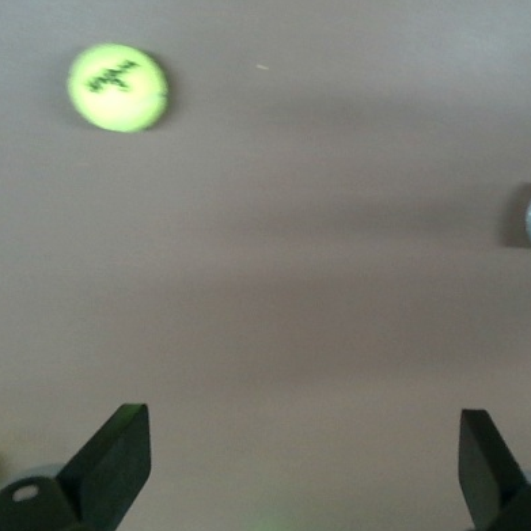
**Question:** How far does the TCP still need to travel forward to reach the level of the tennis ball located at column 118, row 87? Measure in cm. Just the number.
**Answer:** 25.1

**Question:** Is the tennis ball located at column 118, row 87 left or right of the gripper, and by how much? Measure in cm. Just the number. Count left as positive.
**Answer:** 15.8

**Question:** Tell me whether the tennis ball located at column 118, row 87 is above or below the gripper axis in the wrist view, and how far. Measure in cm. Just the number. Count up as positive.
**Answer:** 15.7

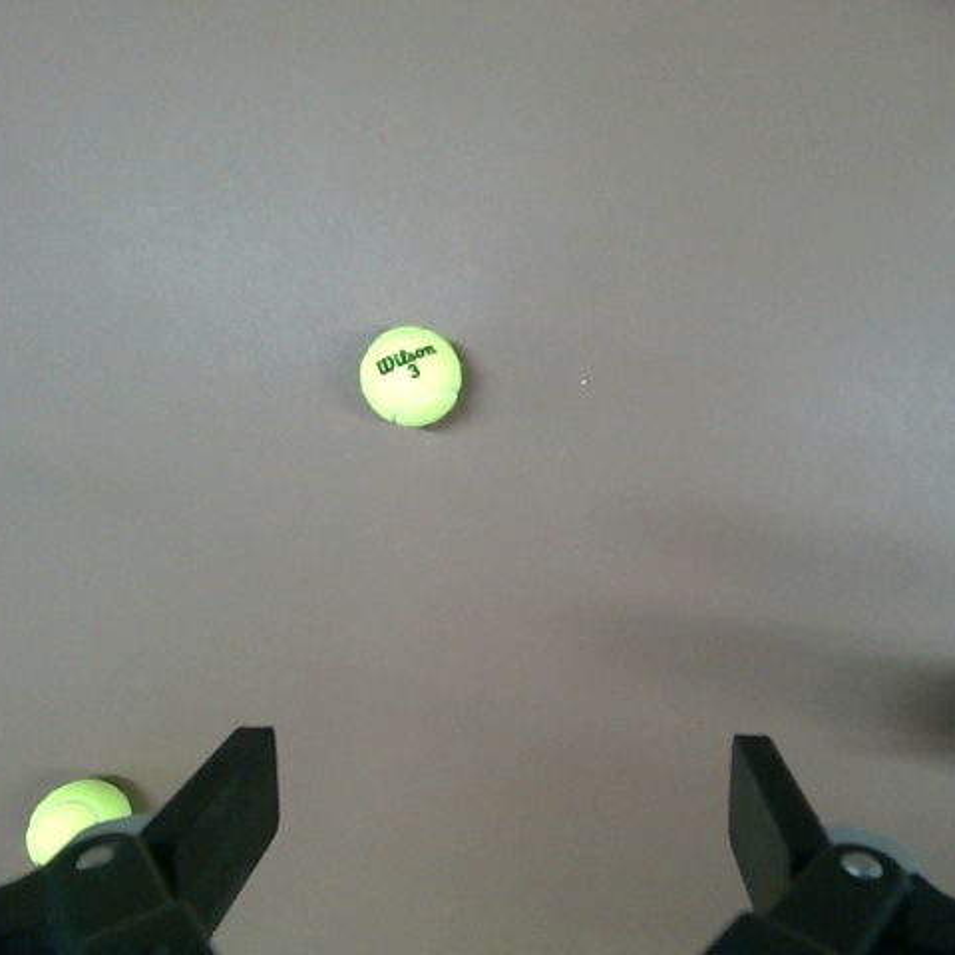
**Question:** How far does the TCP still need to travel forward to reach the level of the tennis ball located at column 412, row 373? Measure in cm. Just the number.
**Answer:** 35.7

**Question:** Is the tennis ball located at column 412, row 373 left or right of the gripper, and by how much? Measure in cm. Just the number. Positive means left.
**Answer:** 8.3

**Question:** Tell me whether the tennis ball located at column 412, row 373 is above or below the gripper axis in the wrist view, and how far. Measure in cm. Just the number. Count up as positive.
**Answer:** 10.6

